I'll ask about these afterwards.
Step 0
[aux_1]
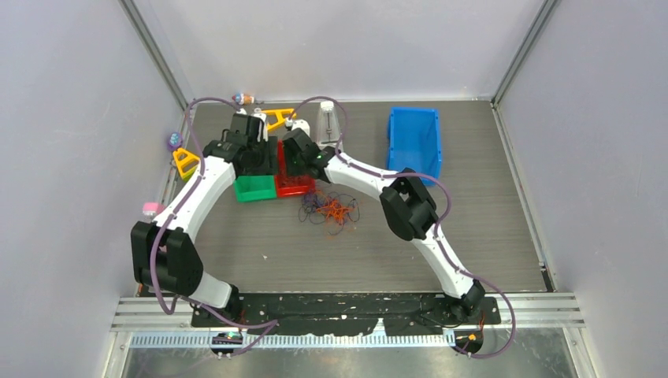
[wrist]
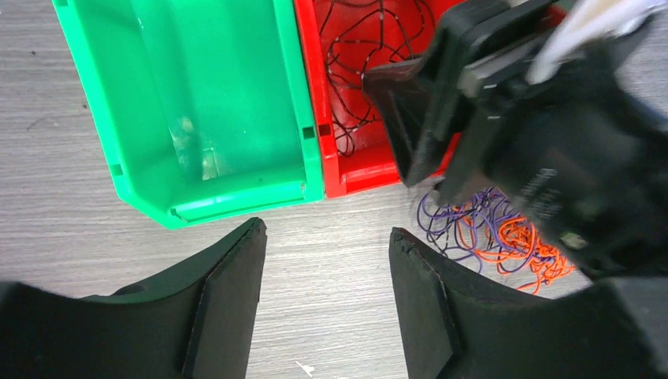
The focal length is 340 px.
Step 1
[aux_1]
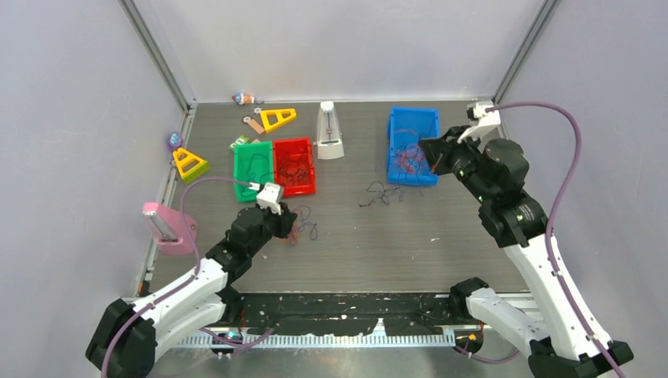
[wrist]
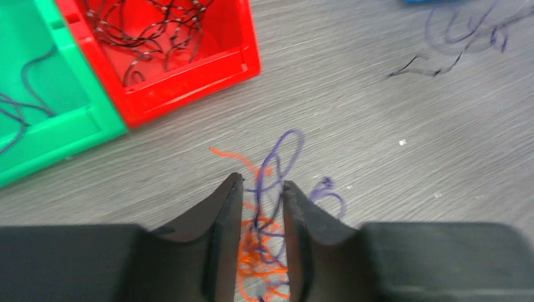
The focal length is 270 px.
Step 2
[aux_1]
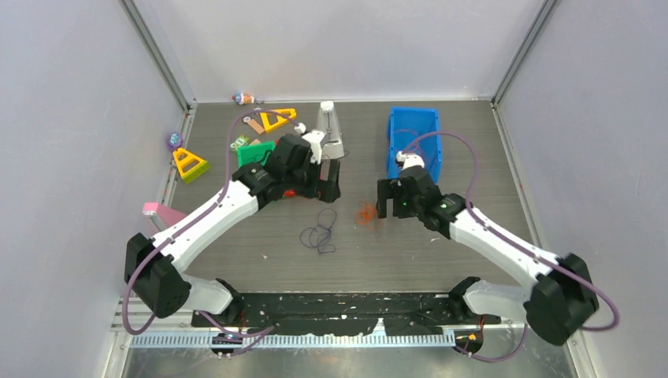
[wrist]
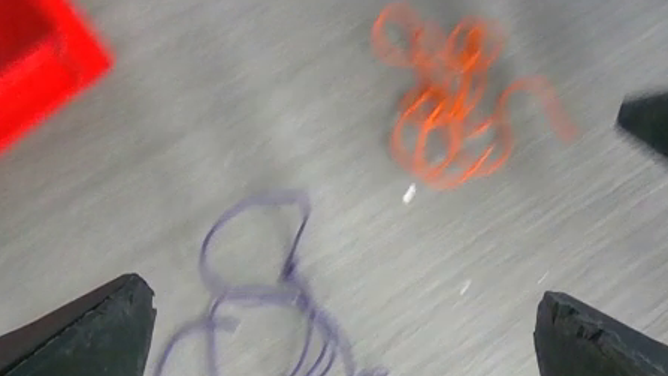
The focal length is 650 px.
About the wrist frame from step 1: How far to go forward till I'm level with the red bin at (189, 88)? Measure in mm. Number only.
95
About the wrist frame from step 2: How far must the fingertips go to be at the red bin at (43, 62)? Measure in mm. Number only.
170
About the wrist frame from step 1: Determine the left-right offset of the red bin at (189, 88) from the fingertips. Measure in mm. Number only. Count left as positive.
58
